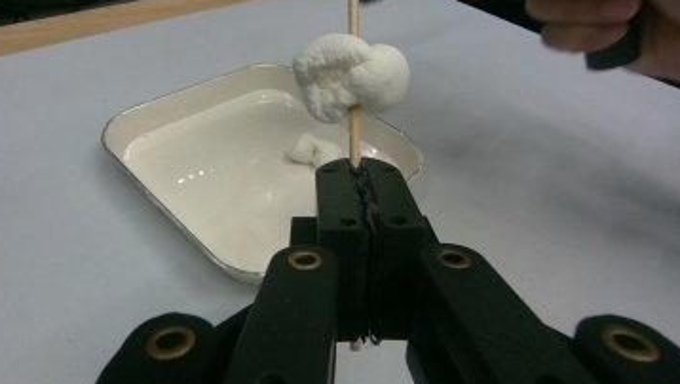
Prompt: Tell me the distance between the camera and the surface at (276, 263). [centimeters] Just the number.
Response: 7.3

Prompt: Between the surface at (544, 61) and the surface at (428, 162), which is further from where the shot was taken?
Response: surface at (544, 61)

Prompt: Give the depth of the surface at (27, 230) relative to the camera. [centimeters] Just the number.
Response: 19.4

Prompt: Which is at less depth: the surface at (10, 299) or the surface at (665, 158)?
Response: surface at (10, 299)

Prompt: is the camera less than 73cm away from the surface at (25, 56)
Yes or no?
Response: yes

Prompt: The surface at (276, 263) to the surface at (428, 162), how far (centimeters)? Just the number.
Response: 22.7

